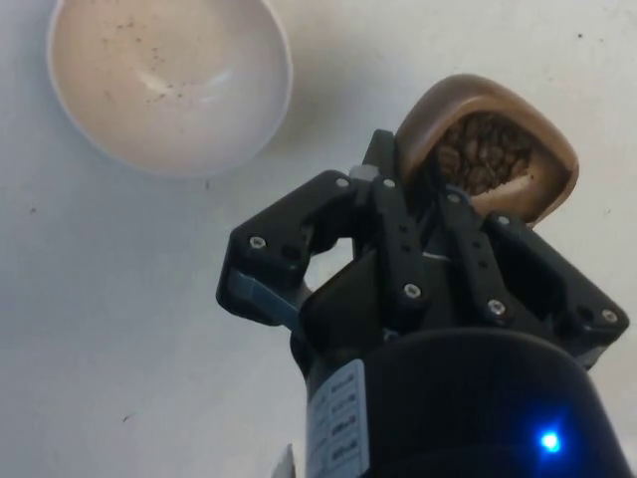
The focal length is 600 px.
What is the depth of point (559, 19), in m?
0.372
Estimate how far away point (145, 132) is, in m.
0.352
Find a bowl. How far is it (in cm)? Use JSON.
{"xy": [177, 87], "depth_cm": 36.1}
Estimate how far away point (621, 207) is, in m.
0.465
